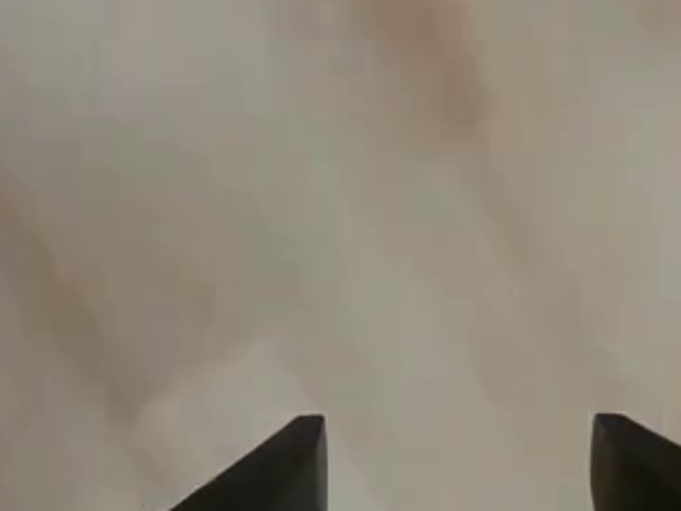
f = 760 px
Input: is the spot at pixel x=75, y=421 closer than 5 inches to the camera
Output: No
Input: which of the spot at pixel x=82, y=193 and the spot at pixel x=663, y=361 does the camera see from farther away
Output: The spot at pixel x=663, y=361
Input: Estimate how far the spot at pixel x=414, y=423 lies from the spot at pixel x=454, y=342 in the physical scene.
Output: 1.1 inches
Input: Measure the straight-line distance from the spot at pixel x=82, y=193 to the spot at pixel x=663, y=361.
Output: 7.4 inches
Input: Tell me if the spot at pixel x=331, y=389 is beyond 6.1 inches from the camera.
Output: Yes
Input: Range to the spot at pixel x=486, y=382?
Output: 9.1 inches
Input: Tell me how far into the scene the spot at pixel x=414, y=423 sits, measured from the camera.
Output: 9.0 inches
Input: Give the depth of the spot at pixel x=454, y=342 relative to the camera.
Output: 9.0 inches
